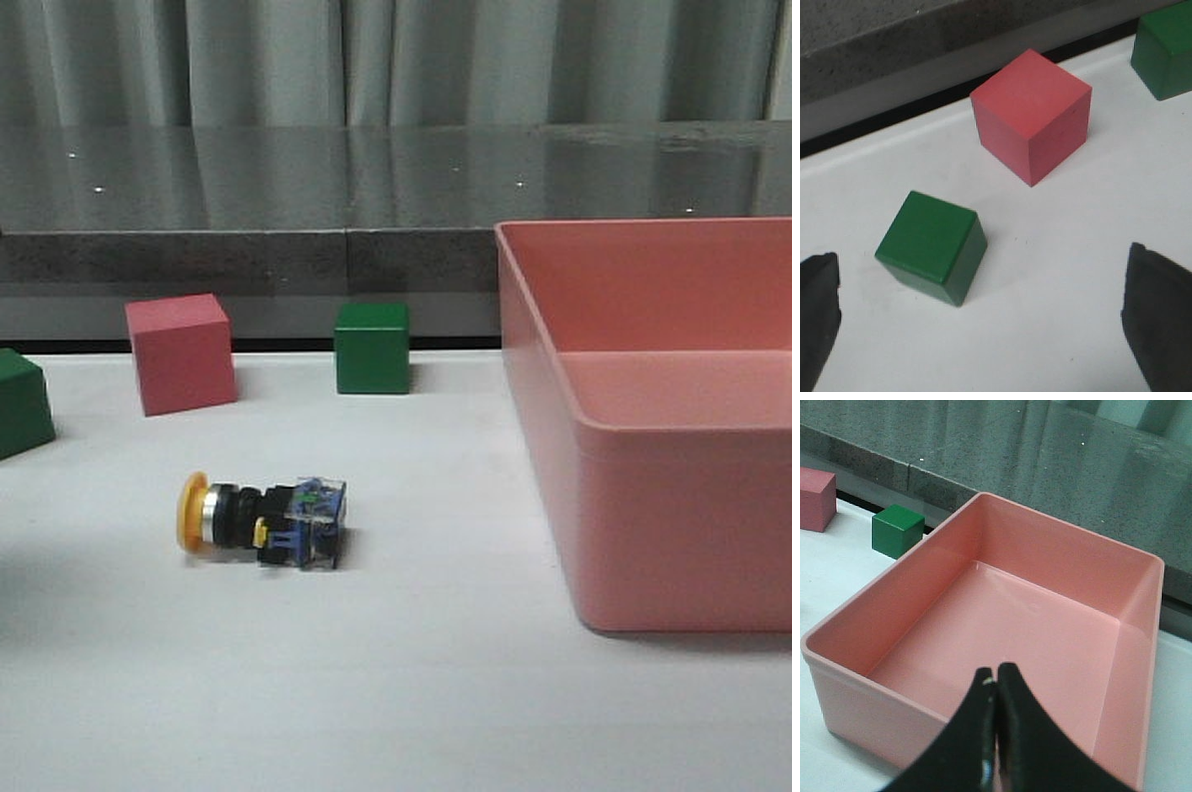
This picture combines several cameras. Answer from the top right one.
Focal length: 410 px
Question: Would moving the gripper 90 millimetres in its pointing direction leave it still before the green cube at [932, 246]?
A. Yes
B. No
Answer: A.

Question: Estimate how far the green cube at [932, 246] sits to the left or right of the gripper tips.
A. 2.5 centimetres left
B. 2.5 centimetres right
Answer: A.

